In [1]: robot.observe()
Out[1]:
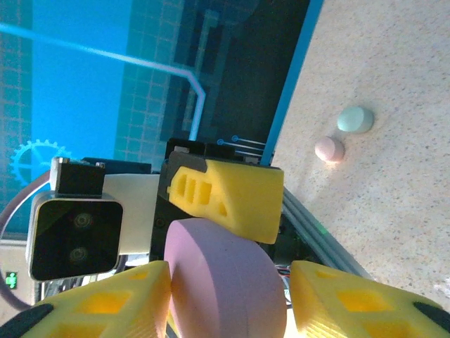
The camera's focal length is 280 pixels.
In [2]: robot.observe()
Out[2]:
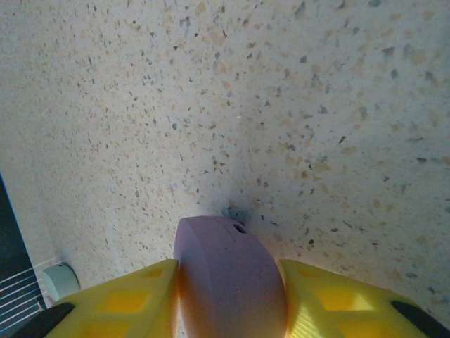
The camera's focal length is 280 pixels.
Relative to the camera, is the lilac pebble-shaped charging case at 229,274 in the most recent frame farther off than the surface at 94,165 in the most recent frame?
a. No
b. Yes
a. No
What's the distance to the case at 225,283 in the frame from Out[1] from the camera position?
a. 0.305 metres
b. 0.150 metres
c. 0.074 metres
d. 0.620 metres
c. 0.074 metres
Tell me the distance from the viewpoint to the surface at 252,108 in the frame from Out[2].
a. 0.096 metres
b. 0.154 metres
a. 0.096 metres
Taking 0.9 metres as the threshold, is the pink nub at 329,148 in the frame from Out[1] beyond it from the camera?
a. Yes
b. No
b. No
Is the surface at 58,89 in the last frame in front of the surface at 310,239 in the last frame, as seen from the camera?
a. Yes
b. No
b. No
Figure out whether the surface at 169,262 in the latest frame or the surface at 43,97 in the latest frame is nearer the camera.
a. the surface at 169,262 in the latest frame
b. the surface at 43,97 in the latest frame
a. the surface at 169,262 in the latest frame
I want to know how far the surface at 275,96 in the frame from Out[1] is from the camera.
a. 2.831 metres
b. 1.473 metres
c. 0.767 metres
c. 0.767 metres
